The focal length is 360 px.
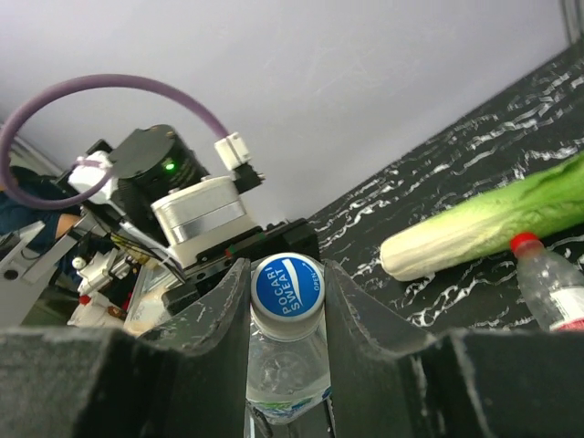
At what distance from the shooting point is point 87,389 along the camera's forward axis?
1.23 inches

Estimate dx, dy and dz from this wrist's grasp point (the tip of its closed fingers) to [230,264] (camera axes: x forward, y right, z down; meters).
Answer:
(0.095, -0.043, 0.009)

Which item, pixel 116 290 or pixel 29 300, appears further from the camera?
pixel 29 300

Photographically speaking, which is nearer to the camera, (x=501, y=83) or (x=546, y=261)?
(x=546, y=261)

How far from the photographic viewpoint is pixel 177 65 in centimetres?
67.7

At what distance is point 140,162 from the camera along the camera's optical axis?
0.26 m

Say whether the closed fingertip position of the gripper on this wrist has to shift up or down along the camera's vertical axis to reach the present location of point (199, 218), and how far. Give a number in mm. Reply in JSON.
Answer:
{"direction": "up", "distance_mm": 22}

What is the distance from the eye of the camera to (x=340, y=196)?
0.81 metres

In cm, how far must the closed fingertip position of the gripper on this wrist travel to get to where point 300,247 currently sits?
9.6

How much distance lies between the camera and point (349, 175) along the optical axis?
833 millimetres

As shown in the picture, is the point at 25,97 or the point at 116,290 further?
the point at 116,290

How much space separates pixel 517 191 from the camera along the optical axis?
44.6cm

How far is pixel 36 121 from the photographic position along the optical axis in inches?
27.50

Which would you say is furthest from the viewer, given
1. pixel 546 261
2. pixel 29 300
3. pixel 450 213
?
pixel 29 300

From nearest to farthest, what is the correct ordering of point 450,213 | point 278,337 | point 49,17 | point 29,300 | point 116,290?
point 278,337 → point 450,213 → point 49,17 → point 116,290 → point 29,300

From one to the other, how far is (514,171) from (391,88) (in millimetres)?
301

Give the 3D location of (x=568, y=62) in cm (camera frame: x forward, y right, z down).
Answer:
(66.6, 51.5, -30.2)

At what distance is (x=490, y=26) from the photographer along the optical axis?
69.7 cm

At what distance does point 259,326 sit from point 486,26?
80.5 cm

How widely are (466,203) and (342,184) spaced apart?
14.84 inches

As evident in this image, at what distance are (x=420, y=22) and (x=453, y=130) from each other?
8.62 inches

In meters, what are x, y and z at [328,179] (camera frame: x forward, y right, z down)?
(0.834, 0.078, -0.101)

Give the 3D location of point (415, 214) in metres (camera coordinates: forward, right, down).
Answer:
(0.636, 0.214, -0.014)

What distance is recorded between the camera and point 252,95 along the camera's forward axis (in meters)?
0.72

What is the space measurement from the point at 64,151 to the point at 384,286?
0.69 m

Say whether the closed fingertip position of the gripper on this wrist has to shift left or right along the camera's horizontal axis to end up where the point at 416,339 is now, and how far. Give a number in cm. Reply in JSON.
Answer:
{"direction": "right", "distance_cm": 2.5}

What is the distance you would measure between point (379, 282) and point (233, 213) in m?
0.43
